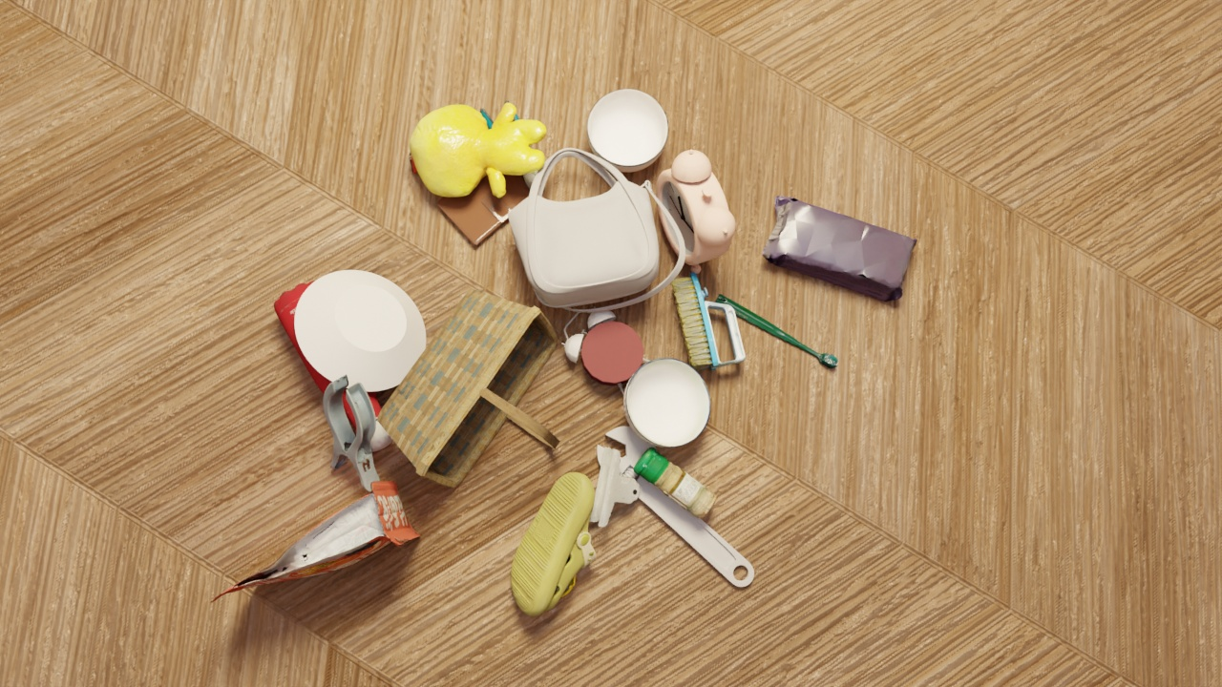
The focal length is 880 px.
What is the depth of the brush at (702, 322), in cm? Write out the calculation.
Opposite edges: (691, 273), (714, 369)
True size parallel to the image plane ≈ 13.5 cm
Size in the image = √((714 - 691)² + (369 - 273)²) = 99 px
Distance = focal length × true size / size in the image = 880 × 13.5 / 99 = 120.0 cm
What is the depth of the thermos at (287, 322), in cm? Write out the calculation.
Opposite edges: (289, 290), (378, 451)
True size parallel to the image plane ≈ 24.3 cm
Size in the image = √((378 - 289)² + (451 - 290)²) = 184 px
Distance = focal length × true size / size in the image = 880 × 24.3 / 184 = 116.2 cm
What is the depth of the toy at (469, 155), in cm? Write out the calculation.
Opposite edges: (410, 154), (545, 154)
True size parallel to the image plane ≈ 18.3 cm
Size in the image = 545 - 410 = 135 px
Distance = focal length × true size / size in the image = 880 × 18.3 / 135 = 119.3 cm
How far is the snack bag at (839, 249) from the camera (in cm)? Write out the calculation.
Opposite edges: (773, 228), (906, 272)
True size parallel to the image plane ≈ 19.5 cm
Size in the image = √((906 - 773)² + (272 - 228)²) = 140 px
Distance = focal length × true size / size in the image = 880 × 19.5 / 140 = 122.6 cm
